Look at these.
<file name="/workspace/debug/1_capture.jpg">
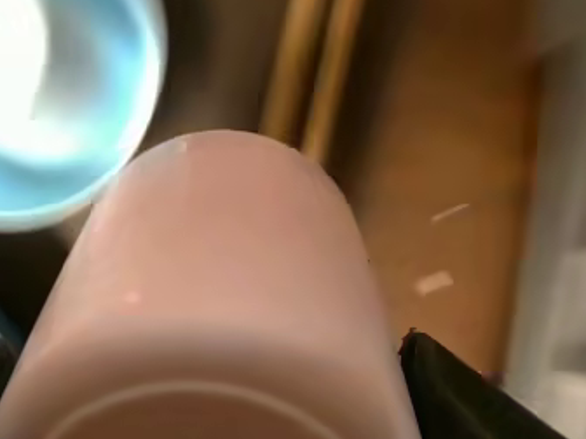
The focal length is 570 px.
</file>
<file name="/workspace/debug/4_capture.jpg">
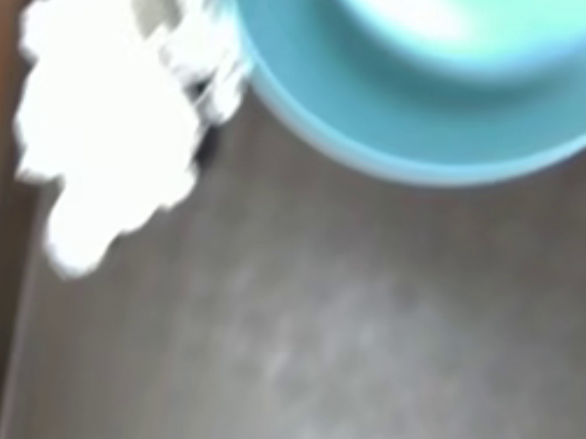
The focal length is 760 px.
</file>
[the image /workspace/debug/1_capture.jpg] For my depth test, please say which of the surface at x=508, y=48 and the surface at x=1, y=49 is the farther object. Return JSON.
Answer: {"value": "surface at x=508, y=48"}
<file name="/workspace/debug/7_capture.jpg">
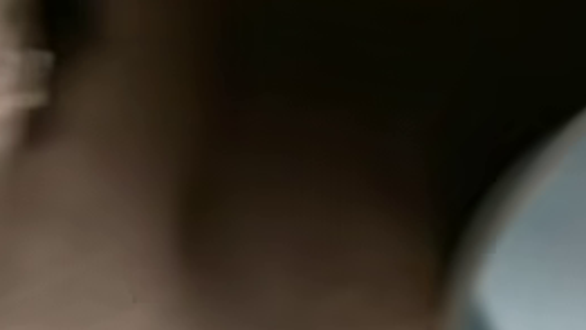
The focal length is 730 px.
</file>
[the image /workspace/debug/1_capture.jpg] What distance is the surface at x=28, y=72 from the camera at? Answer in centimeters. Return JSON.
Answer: {"value_cm": 15.8}
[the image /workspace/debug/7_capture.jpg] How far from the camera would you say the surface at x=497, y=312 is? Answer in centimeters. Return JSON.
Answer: {"value_cm": 15.1}
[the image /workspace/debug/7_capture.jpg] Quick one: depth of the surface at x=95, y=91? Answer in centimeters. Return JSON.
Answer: {"value_cm": 14.6}
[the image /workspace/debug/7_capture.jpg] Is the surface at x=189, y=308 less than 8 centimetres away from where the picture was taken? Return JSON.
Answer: {"value": false}
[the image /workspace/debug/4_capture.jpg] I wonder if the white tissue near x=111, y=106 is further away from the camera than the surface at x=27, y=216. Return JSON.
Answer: {"value": false}
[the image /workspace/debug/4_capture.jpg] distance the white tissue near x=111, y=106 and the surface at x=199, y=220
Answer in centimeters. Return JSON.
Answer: {"value_cm": 5.0}
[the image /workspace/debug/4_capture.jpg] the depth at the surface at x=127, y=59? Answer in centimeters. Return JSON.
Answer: {"value_cm": 22.2}
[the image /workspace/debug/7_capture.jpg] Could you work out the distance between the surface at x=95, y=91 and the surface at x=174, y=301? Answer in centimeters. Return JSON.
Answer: {"value_cm": 4.6}
